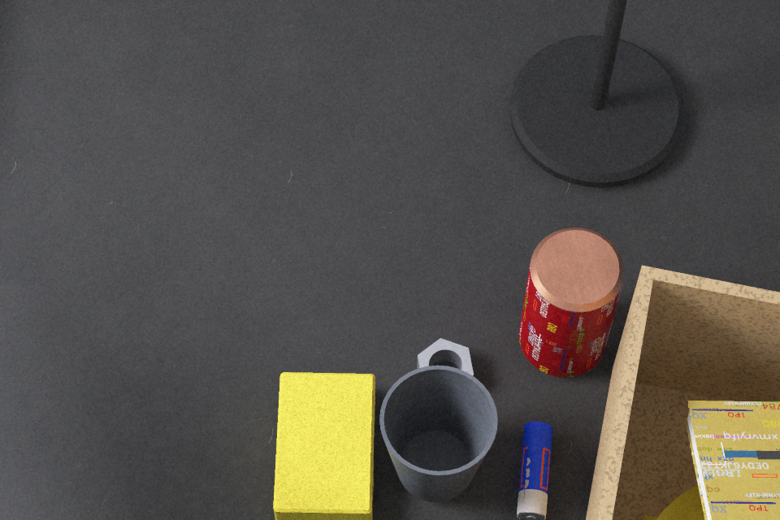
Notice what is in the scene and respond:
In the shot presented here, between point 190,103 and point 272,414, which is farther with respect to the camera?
point 190,103

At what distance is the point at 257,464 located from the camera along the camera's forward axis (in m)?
1.293

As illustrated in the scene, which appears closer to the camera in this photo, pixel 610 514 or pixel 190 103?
pixel 610 514

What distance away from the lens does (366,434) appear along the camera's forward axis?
4.163 ft

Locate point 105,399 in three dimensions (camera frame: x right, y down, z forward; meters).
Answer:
(-0.212, 0.104, 1.316)

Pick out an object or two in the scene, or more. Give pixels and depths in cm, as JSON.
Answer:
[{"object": "cup", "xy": [438, 430], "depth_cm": 130.1}, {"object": "can", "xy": [570, 301], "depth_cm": 121.9}]

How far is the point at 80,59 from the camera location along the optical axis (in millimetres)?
1454

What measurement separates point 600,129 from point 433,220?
152 mm

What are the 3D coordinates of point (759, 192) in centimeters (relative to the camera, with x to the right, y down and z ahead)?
(29.2, -5.4, 139.9)

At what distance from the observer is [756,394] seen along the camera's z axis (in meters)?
1.294

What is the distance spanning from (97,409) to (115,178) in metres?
0.198

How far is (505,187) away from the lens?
4.594 feet

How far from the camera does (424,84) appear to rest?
1.444m

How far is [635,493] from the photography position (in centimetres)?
128.1

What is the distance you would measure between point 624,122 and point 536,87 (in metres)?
0.076

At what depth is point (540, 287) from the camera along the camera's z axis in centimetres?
122.6

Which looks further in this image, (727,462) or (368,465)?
(368,465)

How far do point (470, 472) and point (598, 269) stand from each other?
6.56 inches
